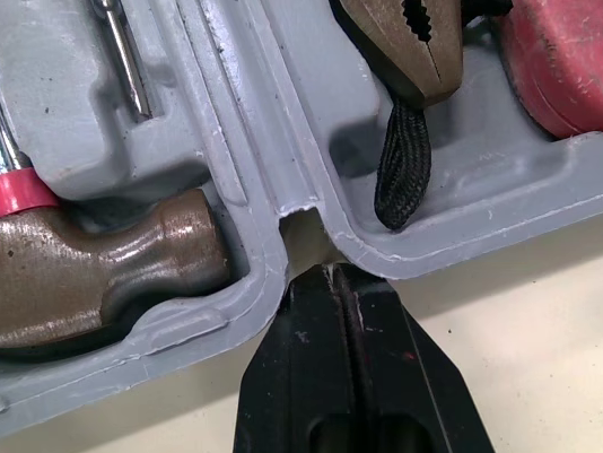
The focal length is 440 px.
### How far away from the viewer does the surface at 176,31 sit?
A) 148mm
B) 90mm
B)

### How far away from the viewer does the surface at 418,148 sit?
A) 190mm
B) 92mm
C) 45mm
B)

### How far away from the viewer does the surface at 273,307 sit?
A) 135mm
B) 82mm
B)

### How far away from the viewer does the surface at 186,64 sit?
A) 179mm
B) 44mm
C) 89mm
C)

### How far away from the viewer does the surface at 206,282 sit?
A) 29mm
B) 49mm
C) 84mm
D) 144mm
C)

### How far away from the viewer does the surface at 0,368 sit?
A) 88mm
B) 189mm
A)

